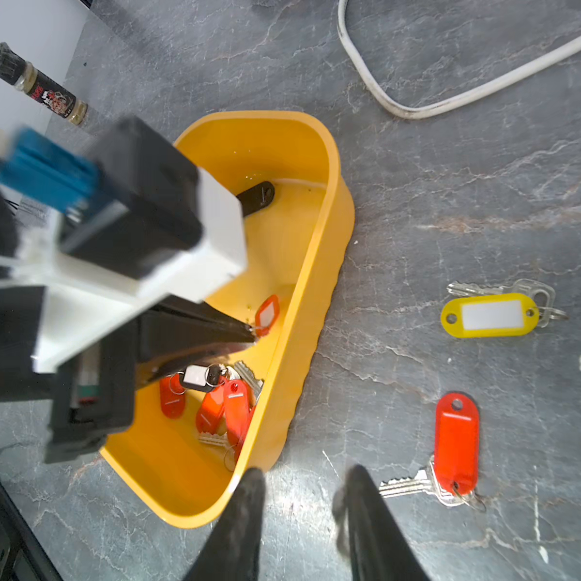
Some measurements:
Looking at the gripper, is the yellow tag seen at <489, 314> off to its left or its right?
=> Right, no doubt.
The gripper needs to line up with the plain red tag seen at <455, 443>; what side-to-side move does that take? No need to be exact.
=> Just about 8 centimeters right.
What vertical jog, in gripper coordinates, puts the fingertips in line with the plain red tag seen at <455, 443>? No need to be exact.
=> Move the gripper 6 centimeters down.
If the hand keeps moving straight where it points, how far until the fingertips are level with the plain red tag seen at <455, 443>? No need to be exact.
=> 6 centimeters or so.
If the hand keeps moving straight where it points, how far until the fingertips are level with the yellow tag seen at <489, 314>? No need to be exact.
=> Roughly 10 centimeters.
